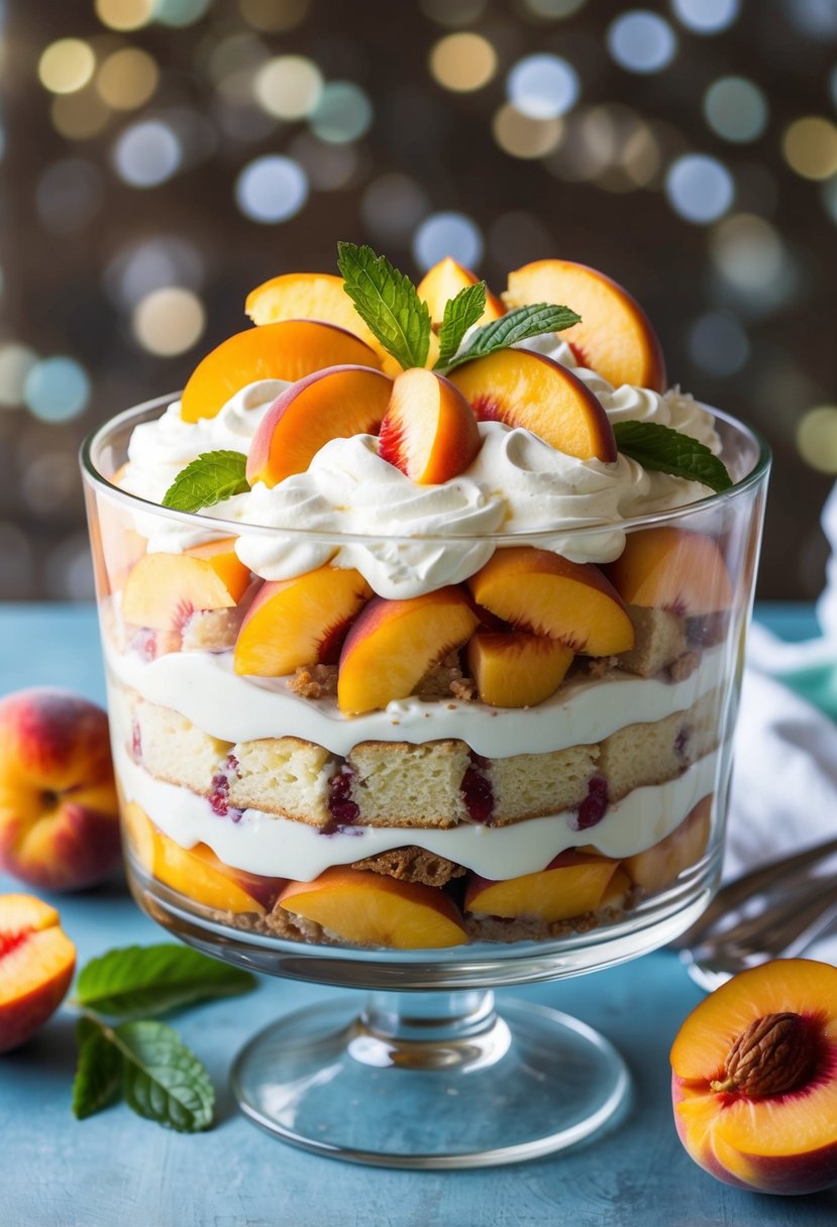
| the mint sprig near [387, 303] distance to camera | 65.7 centimeters. |
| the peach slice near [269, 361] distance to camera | 66.2 centimeters. |
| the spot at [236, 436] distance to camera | 64.3 centimeters. |
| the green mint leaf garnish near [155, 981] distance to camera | 75.2 centimeters. |
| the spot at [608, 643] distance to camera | 60.2 centimeters. |
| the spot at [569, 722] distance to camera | 60.5 centimeters. |
